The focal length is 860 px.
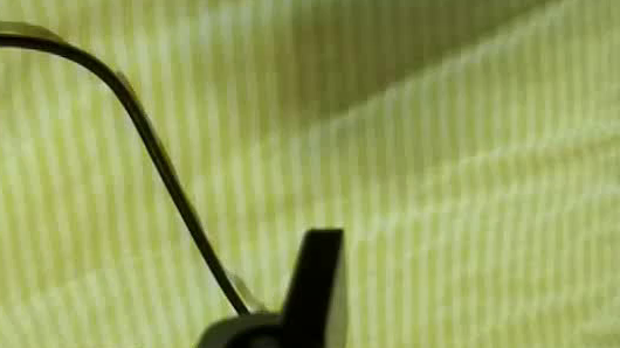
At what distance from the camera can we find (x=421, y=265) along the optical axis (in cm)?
41.1

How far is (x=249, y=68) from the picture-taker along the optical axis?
36.8cm

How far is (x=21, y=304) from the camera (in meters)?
0.401

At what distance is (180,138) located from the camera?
1.240 feet

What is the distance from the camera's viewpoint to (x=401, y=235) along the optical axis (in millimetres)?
405

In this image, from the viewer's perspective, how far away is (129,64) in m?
0.363

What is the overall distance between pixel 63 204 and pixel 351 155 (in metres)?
0.125

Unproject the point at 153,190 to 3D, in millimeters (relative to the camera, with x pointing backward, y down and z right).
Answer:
(-386, 7, -67)

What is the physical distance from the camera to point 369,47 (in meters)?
0.370

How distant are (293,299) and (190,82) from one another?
0.816ft

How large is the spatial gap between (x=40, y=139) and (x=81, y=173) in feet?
0.071

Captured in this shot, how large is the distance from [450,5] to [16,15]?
0.176 metres

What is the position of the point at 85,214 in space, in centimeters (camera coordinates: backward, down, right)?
(-38.7, 1.7, -9.5)

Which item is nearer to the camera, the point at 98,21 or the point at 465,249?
the point at 98,21

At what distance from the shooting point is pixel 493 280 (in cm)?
41.8

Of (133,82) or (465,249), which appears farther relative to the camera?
(465,249)
